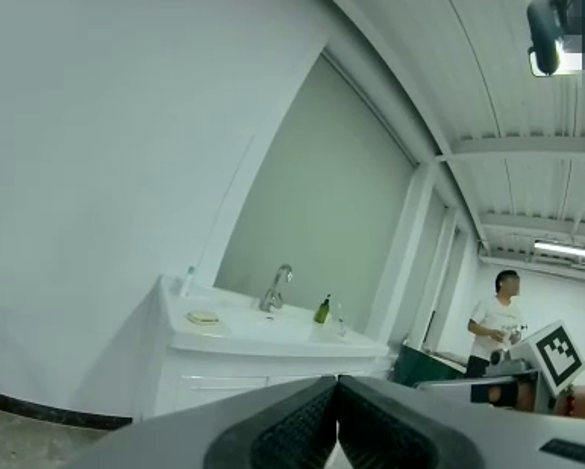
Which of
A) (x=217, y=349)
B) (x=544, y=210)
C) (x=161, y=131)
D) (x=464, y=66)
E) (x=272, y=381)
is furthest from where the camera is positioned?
(x=544, y=210)

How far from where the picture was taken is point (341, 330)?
113.1 cm

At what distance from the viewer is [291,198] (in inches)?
58.33

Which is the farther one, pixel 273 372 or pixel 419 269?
pixel 419 269

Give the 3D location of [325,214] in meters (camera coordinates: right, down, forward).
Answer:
(0.233, -0.145, 1.649)

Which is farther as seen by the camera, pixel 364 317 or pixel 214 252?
pixel 364 317

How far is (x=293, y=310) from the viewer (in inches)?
49.60

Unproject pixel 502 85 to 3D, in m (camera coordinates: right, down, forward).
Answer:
(1.639, -1.306, 1.251)

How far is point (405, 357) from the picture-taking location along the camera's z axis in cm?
194.1

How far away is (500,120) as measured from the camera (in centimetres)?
154.5

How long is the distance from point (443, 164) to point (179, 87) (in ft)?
9.057

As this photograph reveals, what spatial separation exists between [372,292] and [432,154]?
1662mm

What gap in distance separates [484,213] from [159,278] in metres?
4.299

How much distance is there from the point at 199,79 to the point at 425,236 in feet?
8.950

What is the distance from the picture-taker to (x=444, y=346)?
298.6 centimetres

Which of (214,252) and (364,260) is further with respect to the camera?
(364,260)

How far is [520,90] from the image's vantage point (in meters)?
1.170

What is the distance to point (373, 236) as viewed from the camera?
2006 millimetres

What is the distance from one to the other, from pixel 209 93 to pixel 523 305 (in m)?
5.371

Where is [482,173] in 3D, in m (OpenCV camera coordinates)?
(2.373, -0.852, 2.295)

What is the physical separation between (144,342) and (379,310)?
1905 millimetres

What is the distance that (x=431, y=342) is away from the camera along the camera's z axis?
9.642ft

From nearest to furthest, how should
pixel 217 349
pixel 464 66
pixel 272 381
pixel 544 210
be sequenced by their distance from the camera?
pixel 217 349 → pixel 272 381 → pixel 464 66 → pixel 544 210
